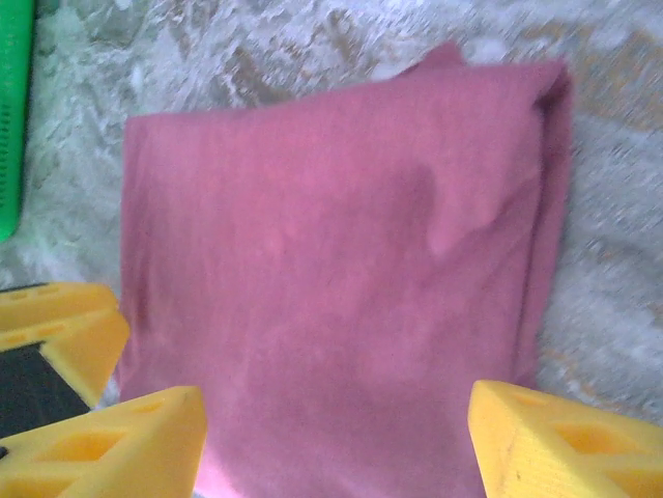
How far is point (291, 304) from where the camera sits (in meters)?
0.192

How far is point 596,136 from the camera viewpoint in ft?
0.425

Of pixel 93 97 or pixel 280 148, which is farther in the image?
pixel 93 97

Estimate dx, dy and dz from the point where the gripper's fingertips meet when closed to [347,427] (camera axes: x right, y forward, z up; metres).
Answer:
(0.005, 0.076, -0.039)

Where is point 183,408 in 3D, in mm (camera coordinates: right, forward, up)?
(-31, 83, -33)

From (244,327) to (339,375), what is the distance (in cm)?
6.1

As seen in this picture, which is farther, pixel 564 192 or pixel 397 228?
pixel 397 228

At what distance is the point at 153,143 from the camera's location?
0.263 metres

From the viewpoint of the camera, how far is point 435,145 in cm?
14.9

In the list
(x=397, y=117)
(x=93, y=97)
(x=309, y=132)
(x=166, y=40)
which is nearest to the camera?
(x=397, y=117)

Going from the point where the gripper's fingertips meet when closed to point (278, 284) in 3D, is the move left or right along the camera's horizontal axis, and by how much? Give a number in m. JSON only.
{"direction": "left", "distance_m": 0.028}

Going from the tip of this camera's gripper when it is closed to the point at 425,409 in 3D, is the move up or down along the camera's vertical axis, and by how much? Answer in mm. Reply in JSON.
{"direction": "down", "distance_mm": 26}

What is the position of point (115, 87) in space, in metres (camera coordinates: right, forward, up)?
(-0.166, 0.307, 0.124)

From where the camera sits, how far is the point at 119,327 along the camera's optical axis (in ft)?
0.613

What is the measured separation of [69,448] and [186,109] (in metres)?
0.227

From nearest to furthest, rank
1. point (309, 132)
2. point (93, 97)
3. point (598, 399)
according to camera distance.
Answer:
point (598, 399) → point (309, 132) → point (93, 97)

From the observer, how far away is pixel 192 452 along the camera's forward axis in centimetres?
8.7

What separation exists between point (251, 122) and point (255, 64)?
3.8 cm

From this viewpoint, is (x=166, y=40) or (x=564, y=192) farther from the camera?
(x=166, y=40)

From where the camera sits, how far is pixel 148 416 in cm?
7.5

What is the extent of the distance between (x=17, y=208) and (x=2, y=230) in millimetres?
26

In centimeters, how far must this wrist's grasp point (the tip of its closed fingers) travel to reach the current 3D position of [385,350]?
7.3

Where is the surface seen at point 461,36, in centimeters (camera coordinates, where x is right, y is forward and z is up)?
(5.0, 15.5, 8.2)

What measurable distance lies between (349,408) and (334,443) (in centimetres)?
1.6

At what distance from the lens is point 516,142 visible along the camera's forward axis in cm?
12.6

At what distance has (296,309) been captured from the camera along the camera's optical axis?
0.624 feet

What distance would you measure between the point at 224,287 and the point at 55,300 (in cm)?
8.4
